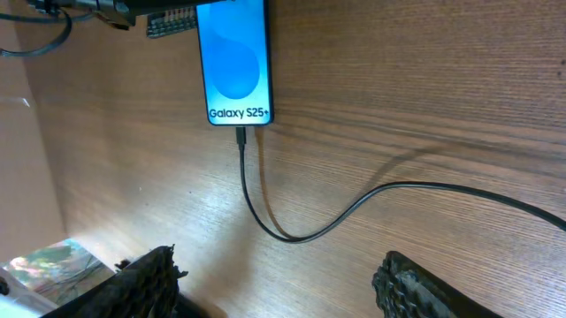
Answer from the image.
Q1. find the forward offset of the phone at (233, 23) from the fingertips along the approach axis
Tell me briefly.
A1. Approx. 23.3 cm.

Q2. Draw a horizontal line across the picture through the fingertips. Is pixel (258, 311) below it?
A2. Yes.

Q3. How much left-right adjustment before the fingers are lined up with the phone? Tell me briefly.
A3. Should be 4.7 cm left.

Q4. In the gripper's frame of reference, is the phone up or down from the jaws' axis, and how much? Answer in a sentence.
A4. Jog 7.5 cm up.

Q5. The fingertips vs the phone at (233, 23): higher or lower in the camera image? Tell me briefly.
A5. The fingertips are lower in the camera image.

